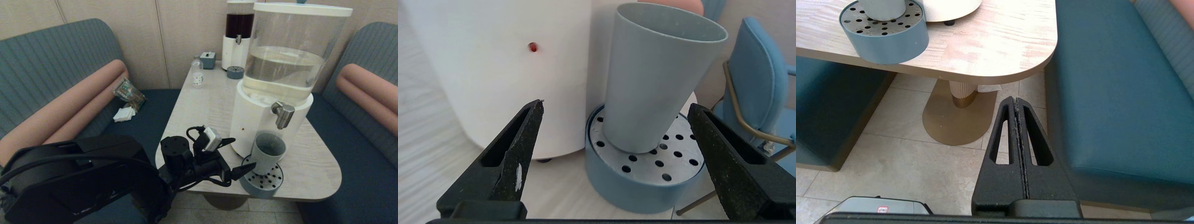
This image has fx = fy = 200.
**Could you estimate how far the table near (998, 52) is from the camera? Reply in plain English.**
34.8 centimetres, roughly.

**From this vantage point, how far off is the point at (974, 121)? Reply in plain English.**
I'd estimate 108.7 centimetres.

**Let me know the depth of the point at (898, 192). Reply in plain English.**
Somewhere near 85.8 centimetres.

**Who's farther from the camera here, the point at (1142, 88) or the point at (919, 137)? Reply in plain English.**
Looks like the point at (919, 137).

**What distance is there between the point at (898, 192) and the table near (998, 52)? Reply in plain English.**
Straight line: 80.3 centimetres.

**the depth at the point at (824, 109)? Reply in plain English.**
72.1 centimetres from the camera.

